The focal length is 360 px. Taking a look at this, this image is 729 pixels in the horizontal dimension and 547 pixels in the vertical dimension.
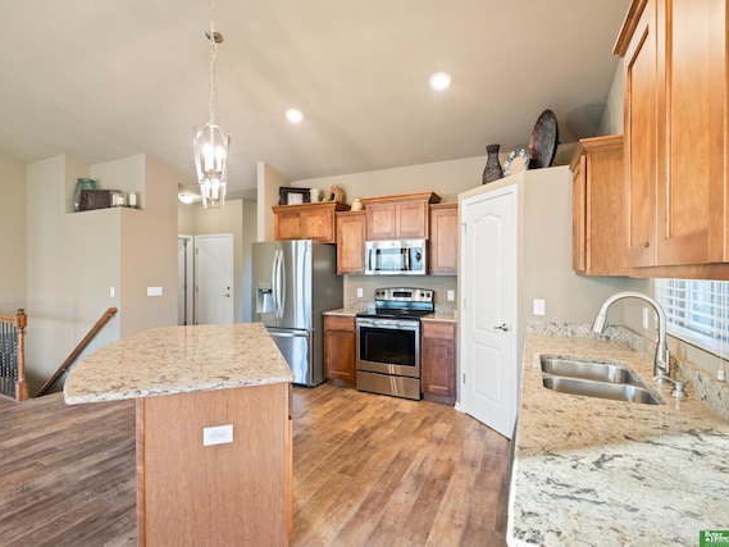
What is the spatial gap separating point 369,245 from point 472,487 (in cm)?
266

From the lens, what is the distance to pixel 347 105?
11.1ft

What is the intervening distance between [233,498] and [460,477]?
5.05 ft

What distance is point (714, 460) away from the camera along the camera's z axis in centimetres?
93

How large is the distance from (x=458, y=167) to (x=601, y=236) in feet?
8.15

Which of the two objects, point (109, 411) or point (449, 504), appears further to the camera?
point (109, 411)

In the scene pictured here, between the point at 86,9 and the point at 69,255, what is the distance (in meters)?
3.61

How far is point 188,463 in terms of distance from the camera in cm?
147

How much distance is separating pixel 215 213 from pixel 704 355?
258 inches

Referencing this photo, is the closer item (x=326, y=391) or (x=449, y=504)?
(x=449, y=504)

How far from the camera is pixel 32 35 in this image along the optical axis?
280cm

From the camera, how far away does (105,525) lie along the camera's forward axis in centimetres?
188

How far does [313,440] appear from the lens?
114 inches

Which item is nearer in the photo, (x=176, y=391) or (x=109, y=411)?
(x=176, y=391)

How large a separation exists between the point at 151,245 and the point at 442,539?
15.8 ft

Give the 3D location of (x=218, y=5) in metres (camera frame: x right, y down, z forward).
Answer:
(-1.03, -1.88, 2.47)

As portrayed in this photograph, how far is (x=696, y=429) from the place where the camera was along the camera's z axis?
1.11 meters

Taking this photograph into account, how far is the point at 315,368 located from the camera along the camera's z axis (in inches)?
167

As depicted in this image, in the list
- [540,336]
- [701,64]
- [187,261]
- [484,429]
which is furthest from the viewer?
[187,261]

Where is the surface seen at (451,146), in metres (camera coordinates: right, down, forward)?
(0.94, -1.38, 3.92)

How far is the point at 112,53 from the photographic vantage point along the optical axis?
293 cm

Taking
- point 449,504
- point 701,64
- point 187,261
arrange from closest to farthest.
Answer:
point 701,64 → point 449,504 → point 187,261

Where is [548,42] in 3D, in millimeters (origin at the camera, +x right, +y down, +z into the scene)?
(1252, -1572, 2480)
